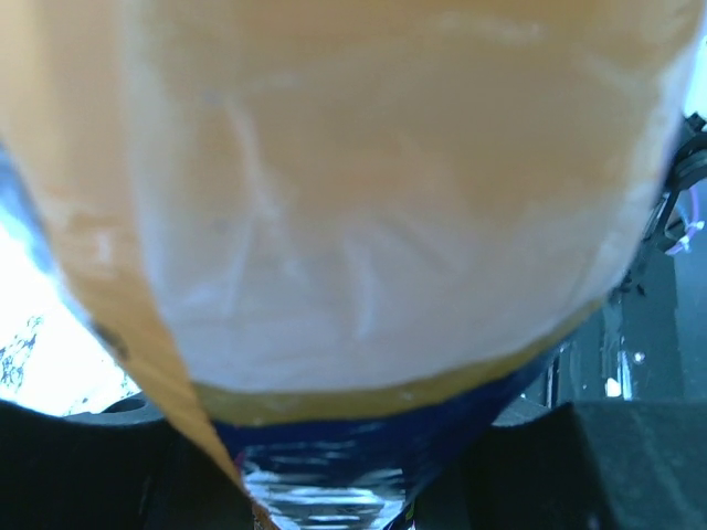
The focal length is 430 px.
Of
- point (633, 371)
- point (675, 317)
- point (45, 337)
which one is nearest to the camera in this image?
point (45, 337)

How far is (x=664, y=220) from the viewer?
0.454 metres

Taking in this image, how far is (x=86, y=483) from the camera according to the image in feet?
0.101

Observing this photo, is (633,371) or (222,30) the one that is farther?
(633,371)

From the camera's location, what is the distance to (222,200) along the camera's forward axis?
46mm

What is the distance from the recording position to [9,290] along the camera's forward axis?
1.072 ft

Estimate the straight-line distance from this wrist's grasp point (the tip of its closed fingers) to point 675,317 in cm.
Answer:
43.2

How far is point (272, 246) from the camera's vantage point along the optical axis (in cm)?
4.7

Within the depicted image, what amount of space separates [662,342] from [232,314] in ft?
1.580

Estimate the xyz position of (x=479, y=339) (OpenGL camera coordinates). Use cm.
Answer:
(1.4, -0.8, -5.0)

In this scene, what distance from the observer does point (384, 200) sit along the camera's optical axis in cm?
4.6

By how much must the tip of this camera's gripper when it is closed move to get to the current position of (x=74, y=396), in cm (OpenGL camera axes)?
(-19.3, -7.1, -15.3)

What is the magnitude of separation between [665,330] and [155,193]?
1.640 feet

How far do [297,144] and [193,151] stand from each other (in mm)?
11

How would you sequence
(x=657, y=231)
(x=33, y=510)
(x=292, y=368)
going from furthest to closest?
(x=657, y=231) → (x=292, y=368) → (x=33, y=510)

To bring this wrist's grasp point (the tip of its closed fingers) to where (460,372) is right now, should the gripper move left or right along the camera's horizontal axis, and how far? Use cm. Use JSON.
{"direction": "right", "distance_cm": 1.9}

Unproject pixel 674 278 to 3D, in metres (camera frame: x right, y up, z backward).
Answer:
(0.337, -0.009, -0.453)

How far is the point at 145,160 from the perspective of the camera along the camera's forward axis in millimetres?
45

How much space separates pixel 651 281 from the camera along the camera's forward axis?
44.5 centimetres

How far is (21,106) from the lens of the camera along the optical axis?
0.044m

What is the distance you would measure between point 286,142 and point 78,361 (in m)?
0.342

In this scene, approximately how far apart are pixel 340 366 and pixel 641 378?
0.439m

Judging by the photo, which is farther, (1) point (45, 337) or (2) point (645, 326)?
(2) point (645, 326)

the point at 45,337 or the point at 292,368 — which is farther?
the point at 45,337

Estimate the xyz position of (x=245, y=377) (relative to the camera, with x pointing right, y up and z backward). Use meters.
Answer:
(-0.013, -0.013, -0.051)

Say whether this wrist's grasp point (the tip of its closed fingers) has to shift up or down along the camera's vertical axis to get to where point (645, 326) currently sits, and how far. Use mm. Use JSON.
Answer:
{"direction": "down", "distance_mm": 36}
